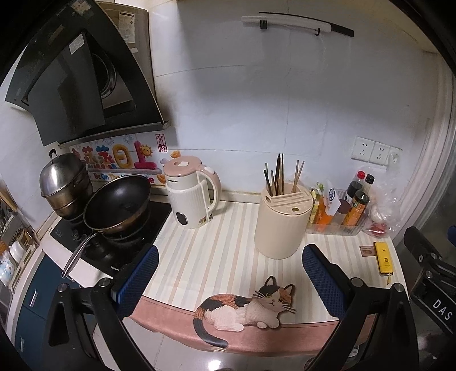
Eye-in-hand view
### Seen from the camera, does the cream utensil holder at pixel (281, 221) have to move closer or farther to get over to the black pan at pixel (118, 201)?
Farther.

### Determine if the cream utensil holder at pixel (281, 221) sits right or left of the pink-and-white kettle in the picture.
Right.

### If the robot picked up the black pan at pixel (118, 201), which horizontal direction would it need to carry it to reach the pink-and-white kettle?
Right.

